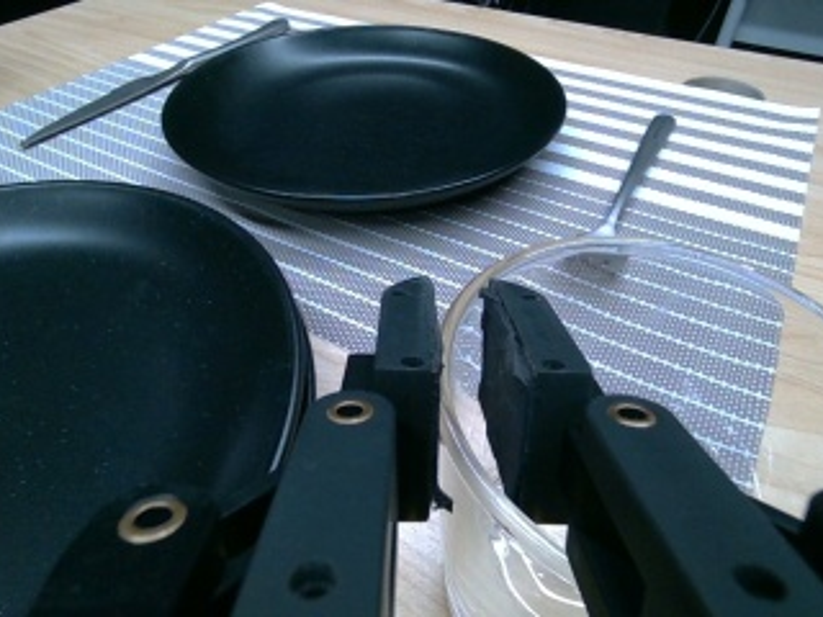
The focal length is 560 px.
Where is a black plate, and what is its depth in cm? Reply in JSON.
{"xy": [363, 119], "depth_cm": 31.6}
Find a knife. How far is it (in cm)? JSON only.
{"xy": [147, 83], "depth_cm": 37.0}
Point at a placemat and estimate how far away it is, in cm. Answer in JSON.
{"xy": [718, 201], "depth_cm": 26.9}
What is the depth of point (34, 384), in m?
0.17
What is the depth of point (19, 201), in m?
0.21
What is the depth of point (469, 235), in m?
0.25
